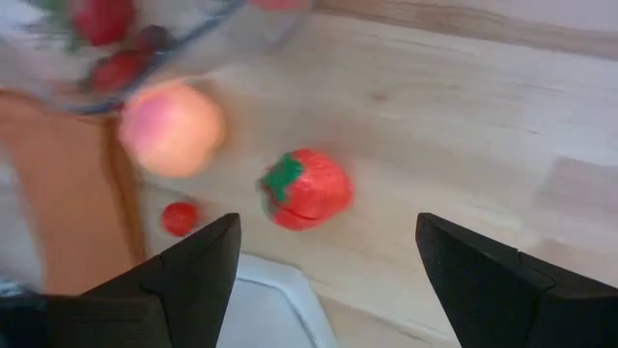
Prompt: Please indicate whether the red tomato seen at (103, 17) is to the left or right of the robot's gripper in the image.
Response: left

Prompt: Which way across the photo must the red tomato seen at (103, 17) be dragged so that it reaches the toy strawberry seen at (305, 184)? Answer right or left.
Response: right

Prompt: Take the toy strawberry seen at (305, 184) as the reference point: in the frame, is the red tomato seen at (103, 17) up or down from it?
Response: up

